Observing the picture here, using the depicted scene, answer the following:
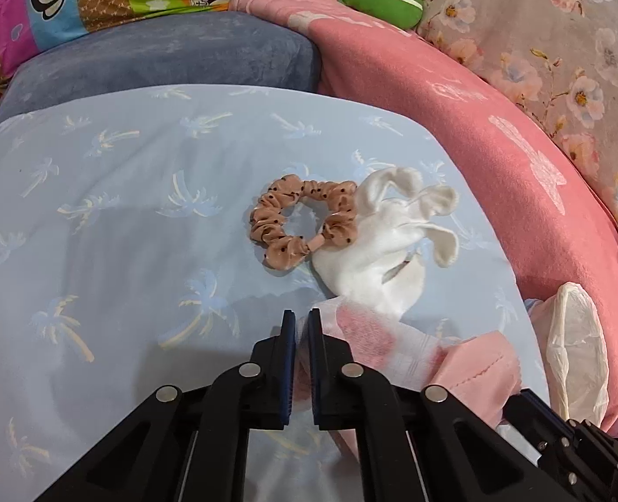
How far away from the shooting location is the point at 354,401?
71 mm

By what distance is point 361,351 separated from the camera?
127mm

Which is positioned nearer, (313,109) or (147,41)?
(313,109)

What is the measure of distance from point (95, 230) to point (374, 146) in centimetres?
26.6

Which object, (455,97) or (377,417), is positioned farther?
(455,97)

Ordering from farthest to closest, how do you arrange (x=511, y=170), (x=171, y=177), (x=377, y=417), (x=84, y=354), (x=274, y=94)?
(x=511, y=170), (x=274, y=94), (x=171, y=177), (x=84, y=354), (x=377, y=417)

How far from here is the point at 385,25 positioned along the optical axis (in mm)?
618

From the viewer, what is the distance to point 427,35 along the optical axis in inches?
30.10

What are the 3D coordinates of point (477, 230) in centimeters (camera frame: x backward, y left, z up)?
(-24.6, -17.9, 2.2)

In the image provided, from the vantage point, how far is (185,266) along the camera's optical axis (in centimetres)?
14.9

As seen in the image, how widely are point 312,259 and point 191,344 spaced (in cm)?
8.6

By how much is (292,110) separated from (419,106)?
25.3 centimetres

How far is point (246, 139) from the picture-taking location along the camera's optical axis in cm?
21.9

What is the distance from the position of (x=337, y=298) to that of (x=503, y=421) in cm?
12.9

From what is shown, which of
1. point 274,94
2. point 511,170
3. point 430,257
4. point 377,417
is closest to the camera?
point 377,417

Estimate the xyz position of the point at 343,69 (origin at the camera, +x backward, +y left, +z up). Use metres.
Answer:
(-0.467, -0.073, 0.377)

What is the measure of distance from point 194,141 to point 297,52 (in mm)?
450

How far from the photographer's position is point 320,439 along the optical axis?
118 millimetres

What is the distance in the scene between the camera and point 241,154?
0.21m

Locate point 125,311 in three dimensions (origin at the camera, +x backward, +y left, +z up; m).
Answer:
(-0.124, 0.103, -0.034)

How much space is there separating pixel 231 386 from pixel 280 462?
3.06 inches

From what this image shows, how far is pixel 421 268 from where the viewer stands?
17.4 centimetres

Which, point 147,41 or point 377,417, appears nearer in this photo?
point 377,417
